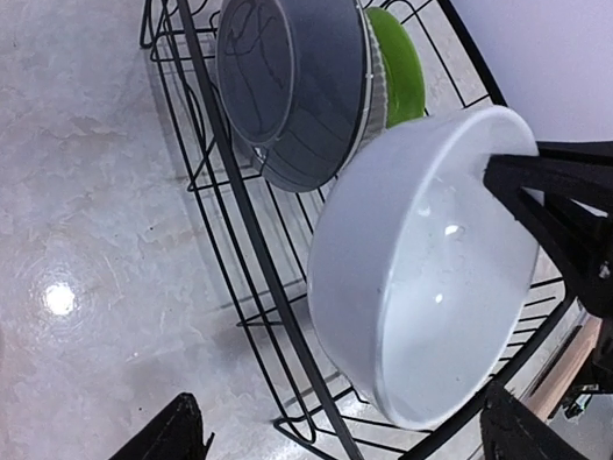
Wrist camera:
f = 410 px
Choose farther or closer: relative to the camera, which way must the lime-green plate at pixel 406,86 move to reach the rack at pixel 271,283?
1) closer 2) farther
1
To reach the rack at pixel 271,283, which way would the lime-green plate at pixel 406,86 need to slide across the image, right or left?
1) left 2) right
1
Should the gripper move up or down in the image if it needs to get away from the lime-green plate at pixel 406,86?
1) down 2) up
1
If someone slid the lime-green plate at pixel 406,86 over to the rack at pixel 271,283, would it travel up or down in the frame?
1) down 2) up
1
